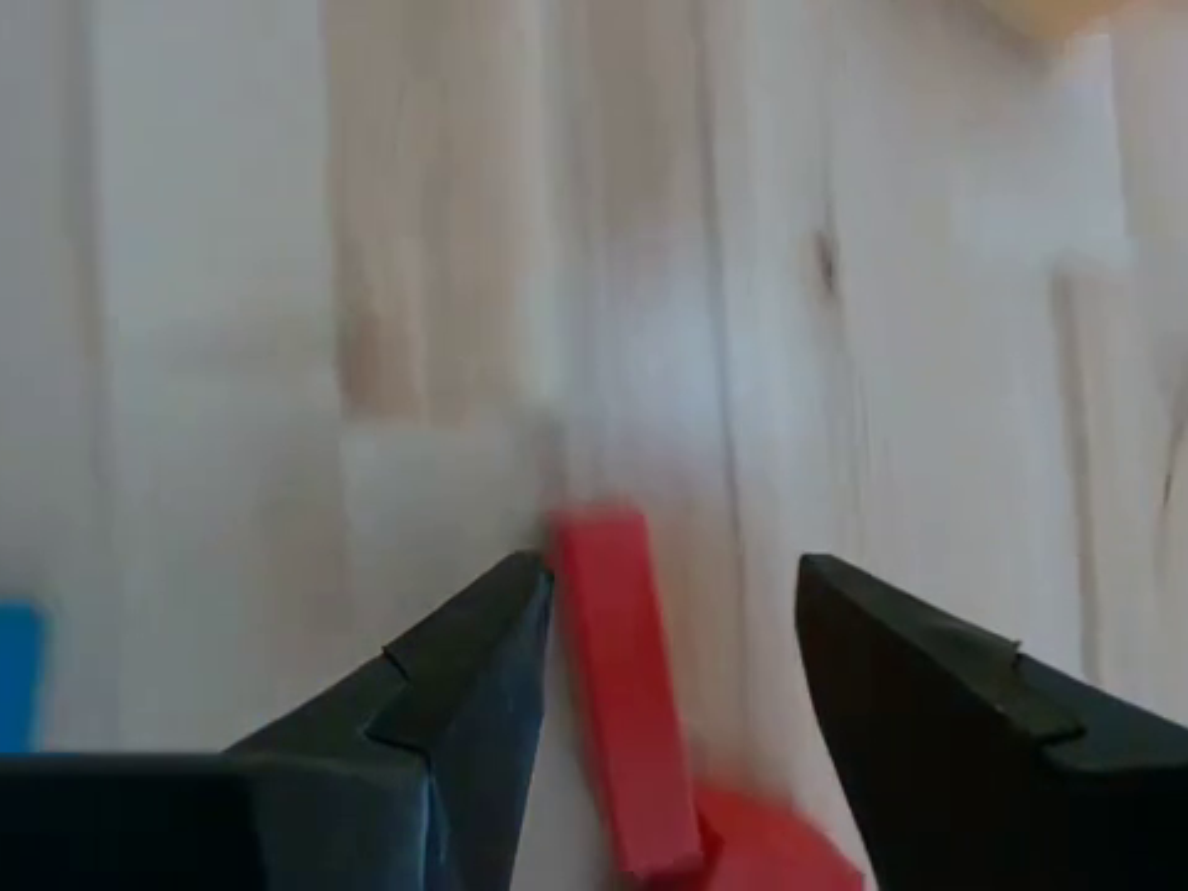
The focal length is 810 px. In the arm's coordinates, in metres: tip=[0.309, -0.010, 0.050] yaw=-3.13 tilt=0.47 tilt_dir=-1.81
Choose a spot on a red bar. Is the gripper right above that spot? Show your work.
Red bar: pixel (619, 681)
Spot straight below the gripper: (645, 577)
Error right in the image ~ -0.004 m
Error up in the image ~ -0.018 m
Image right, in the arm's axes = (cos(yaw), sin(yaw)) = (cos(-3.13), sin(-3.13)) = (-1.000, -0.012)
Image up, in the arm's axes = (-sin(yaw), cos(yaw)) = (0.012, -1.000)
Move = error right * image right + error up * image up = -0.004 * (-1.000, -0.012) + (-0.018) * (0.012, -1.000) = (0.004, 0.018) m
New position = tip + move = (0.309, -0.010) + (0.004, 0.018) = (0.313, 0.008) m
Distance to move = sqrt(0.004**2 + 0.018**2) = 0.018 m
Lined up (within 0.02 m)? 0.018 < 0.02, so yes
